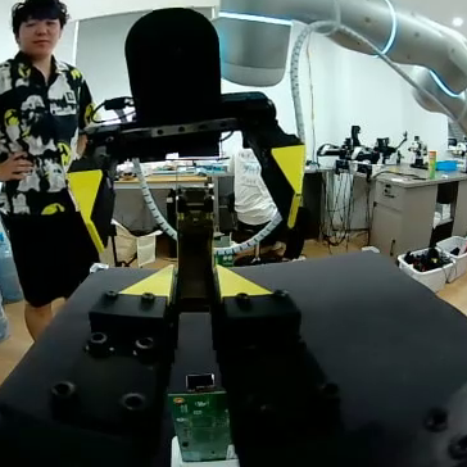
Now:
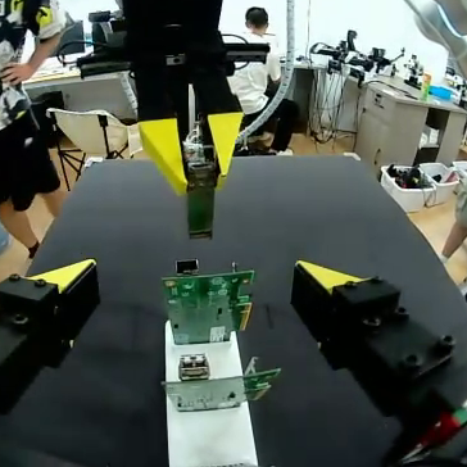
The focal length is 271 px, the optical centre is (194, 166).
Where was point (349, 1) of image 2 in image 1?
[349, 97]
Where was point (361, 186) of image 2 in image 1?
[384, 277]
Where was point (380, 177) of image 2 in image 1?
[397, 264]
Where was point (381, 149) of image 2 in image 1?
[396, 239]
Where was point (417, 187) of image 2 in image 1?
[437, 267]
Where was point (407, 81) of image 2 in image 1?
[413, 164]
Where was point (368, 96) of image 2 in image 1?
[378, 189]
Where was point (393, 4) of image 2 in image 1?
[390, 90]
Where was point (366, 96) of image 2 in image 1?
[375, 190]
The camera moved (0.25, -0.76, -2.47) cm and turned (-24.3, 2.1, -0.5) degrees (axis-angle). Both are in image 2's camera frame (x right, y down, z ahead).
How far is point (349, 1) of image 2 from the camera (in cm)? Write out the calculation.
In image 1: (349, 97)
Lens distortion: too large to triangulate
Estimated depth ≈ 216.3 cm
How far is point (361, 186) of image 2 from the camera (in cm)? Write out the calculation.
In image 1: (384, 277)
Lens distortion: too large to triangulate
Estimated depth ≈ 51.6 cm
